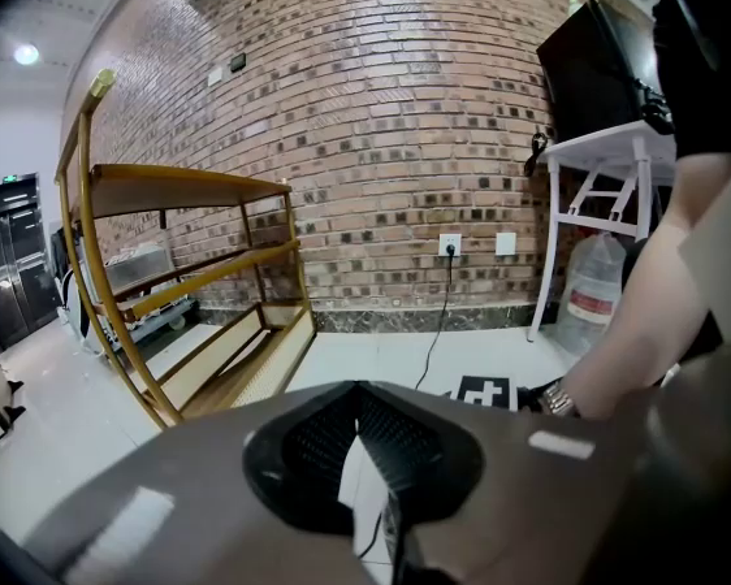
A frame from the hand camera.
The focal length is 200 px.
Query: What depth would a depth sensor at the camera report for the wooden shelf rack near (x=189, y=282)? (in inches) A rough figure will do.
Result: 11 inches
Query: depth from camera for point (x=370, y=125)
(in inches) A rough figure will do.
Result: 24 inches
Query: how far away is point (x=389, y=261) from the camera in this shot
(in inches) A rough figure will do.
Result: 31 inches
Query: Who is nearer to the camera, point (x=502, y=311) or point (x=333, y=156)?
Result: point (x=333, y=156)
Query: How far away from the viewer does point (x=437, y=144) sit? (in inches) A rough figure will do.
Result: 24 inches
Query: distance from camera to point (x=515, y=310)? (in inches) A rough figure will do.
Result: 31 inches
